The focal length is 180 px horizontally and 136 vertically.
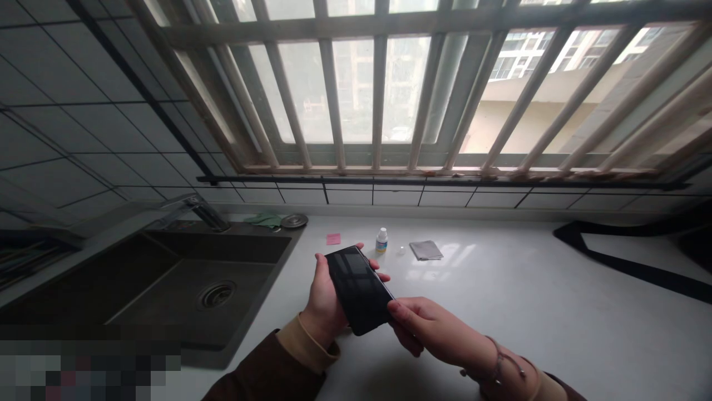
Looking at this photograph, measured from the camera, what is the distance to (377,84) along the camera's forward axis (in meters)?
0.36

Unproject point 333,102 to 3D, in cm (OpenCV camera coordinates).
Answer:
(-6.2, -29.4, 39.9)

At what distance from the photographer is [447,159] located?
0.49 meters

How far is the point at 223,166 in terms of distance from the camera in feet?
1.70

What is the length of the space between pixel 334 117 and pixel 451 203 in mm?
763

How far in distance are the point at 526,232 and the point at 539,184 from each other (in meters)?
0.19

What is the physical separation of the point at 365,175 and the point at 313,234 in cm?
33.9

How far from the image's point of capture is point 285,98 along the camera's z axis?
39.7 cm

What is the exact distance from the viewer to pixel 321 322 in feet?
0.83

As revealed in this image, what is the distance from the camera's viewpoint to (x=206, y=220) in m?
0.52

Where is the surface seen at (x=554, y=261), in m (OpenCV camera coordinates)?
(0.487, 0.203, 0.451)

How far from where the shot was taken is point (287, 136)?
5.31m

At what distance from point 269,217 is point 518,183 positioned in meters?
0.75

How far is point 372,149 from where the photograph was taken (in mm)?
468

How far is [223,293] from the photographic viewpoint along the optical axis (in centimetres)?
60.9

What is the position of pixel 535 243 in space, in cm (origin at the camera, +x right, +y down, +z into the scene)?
(49.5, 15.9, 50.7)

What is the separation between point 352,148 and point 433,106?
0.893 ft
